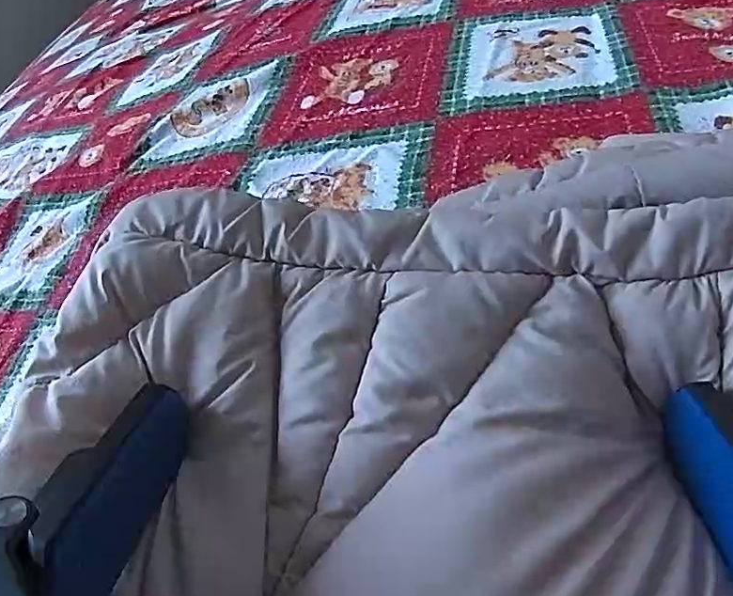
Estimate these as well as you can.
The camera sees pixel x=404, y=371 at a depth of 11 cm.
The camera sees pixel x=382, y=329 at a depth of 11 cm.
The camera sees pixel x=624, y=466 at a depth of 9 cm.
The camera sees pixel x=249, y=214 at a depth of 14 cm.
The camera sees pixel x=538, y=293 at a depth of 11 cm.
